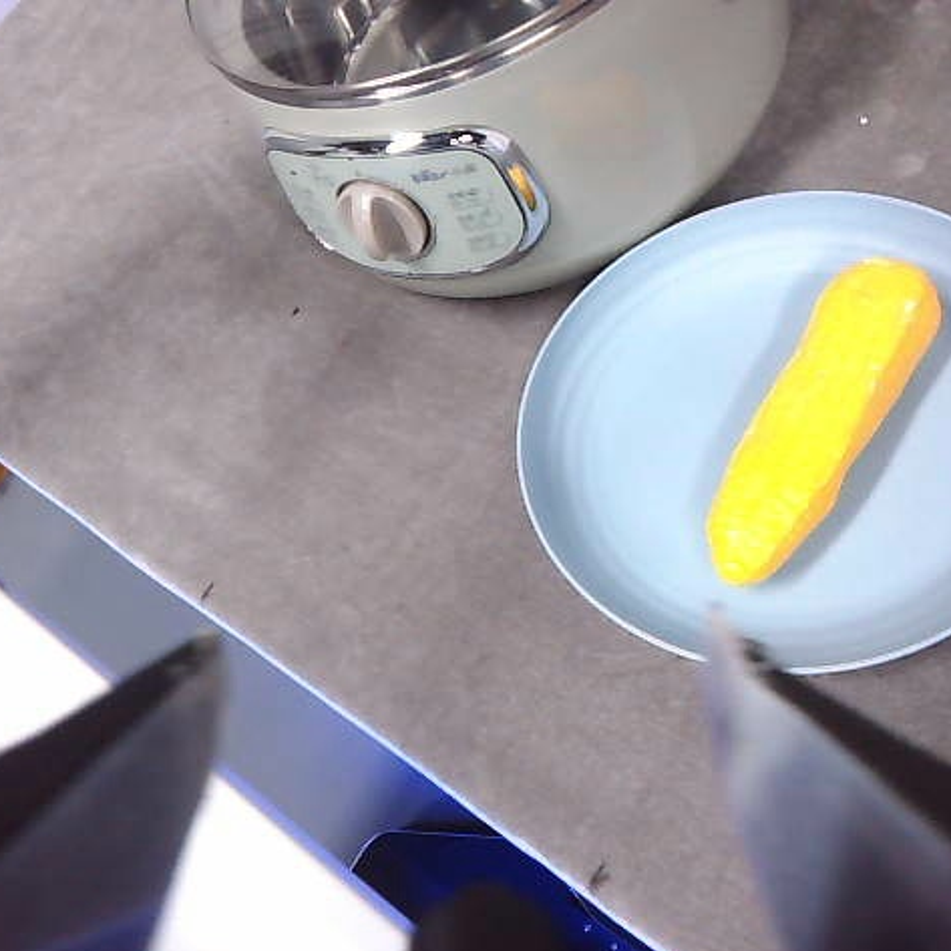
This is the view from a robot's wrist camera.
**Question:** gripper aperture needed for the stubby yellow cob located at (877, 316), in millimetres? Digits only.
**Answer:** 36

**Question:** Give me the longest visible dimension of the stubby yellow cob located at (877, 316). Answer in millimetres. Digits only.
**Answer:** 131

**Question:** Can you see whether the blue plate located at (652, 372) or the stubby yellow cob located at (877, 316) is farther from the camera?
**Answer:** blue plate

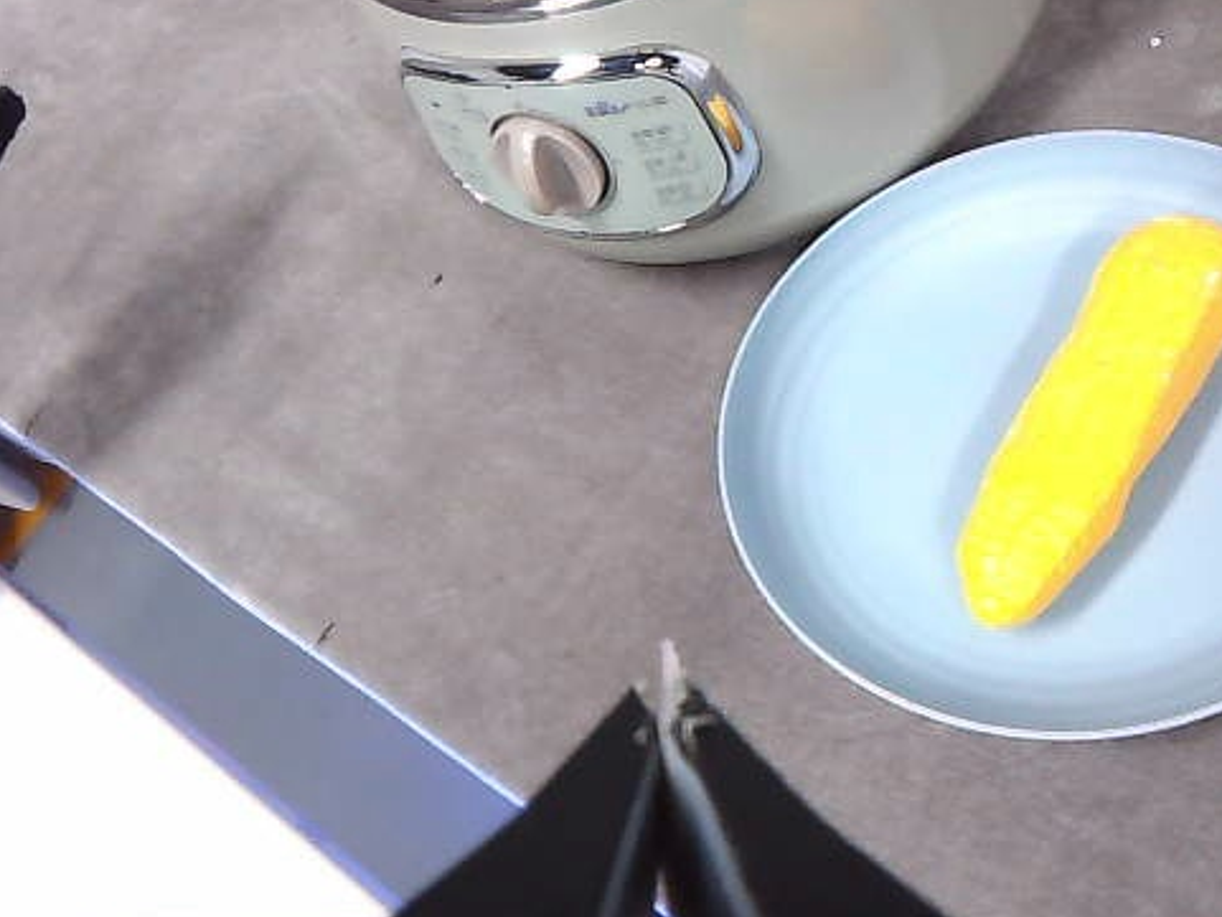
**Question:** Can you see whether the stubby yellow cob located at (1167, 298) or the blue plate located at (890, 356) is farther from the camera?
**Answer:** blue plate

